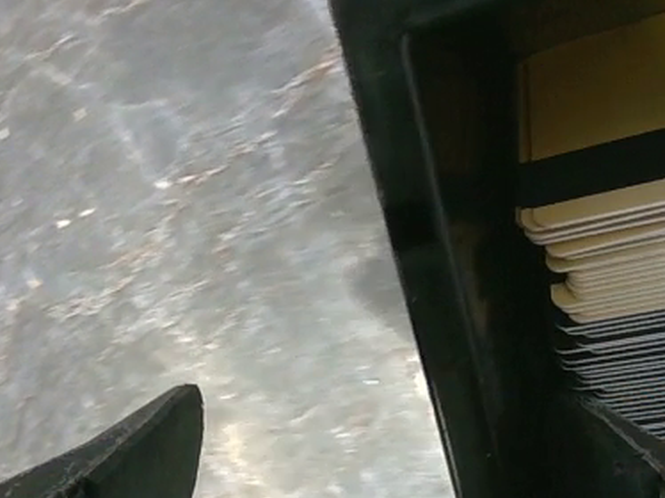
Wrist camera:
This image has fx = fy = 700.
Prompt: Straight-line distance, the spot at x=187, y=495 to the spot at x=38, y=312 (millimeters)?
Response: Around 126 mm, point to point.

Prompt: what is distance of the spot at x=566, y=93 to the camera
(in millimeters)
Response: The camera is 139 mm from the spot at x=566, y=93.

Prompt: The spot at x=582, y=104 further away than the spot at x=11, y=207?
Response: No

Prompt: How far is it from the spot at x=566, y=93 over to the spot at x=560, y=86 (millimeters)?
Response: Roughly 2 mm.

Prompt: Find the distance between the spot at x=582, y=104 and the spot at x=11, y=207. (in millimeters)
Response: I get 181 mm.

Prompt: Depth estimate for the spot at x=560, y=86, please. (in millimeters)
Response: I'd estimate 140 mm.

Prompt: In terms of distance to the camera, which is greater: the spot at x=187, y=495 or the spot at x=38, y=312?
Response: The spot at x=38, y=312 is deeper.

